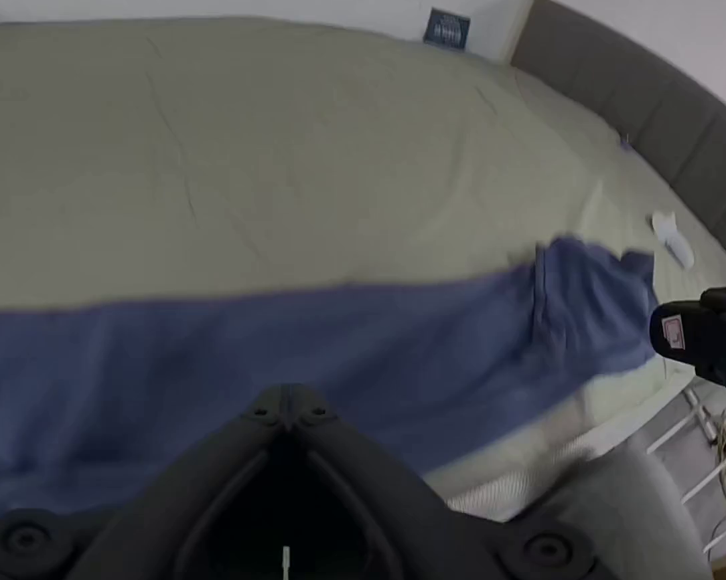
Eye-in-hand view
Relative to the camera, the spot at pixel (370, 77) is deeper than the spot at pixel (163, 224) by 361 millimeters.
The actual distance between the spot at pixel (370, 77) and the spot at pixel (61, 138) is close to 562 millimeters.
Looking through the camera, the spot at pixel (596, 298) is about 344 millimeters away.
The spot at pixel (439, 508) and the spot at pixel (313, 306) are 227 millimeters apart.
As for the spot at pixel (25, 95) and the spot at pixel (313, 306), the farther away is the spot at pixel (25, 95).
The scene depth at the spot at pixel (61, 138) is 321 millimeters.
From the lens, the spot at pixel (439, 508) is about 65 millimeters away.
